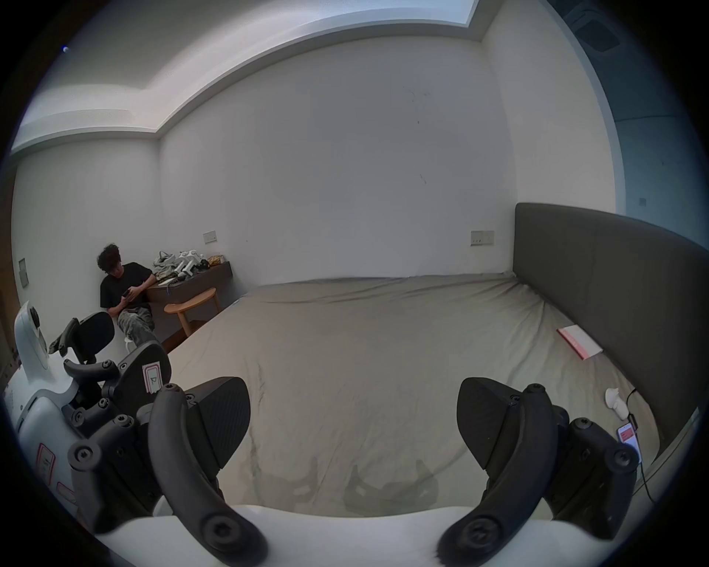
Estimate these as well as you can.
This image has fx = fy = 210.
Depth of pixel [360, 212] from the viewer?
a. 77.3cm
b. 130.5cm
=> b
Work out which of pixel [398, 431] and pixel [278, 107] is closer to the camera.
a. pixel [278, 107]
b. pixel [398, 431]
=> b
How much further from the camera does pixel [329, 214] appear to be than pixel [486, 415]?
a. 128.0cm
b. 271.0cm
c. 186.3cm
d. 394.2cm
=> a
